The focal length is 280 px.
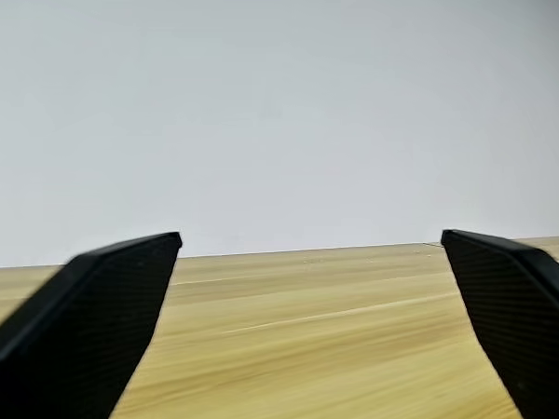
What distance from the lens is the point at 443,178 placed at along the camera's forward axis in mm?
830

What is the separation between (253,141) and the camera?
660 mm

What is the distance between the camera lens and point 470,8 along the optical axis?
0.777 metres

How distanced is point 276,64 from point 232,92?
120mm

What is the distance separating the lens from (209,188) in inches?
25.00

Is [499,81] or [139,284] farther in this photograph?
[499,81]

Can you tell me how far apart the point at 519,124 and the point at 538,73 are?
16.9cm

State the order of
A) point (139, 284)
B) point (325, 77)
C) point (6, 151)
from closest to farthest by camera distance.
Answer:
point (139, 284) → point (6, 151) → point (325, 77)

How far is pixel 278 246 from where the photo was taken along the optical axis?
730 mm

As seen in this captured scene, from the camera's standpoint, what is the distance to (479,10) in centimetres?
78.5

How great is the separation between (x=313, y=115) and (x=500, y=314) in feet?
2.242

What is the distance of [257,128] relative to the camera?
25.91 inches

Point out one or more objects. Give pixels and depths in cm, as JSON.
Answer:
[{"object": "pale wall", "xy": [281, 101], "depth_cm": 66.7}]

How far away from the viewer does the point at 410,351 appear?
32.8cm

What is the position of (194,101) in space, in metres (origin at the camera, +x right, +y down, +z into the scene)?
(-0.175, -0.222, 0.602)

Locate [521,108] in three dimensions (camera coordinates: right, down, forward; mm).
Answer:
(748, -312, 871)

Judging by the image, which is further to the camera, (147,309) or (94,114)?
(94,114)

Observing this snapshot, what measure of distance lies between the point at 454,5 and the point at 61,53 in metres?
0.913
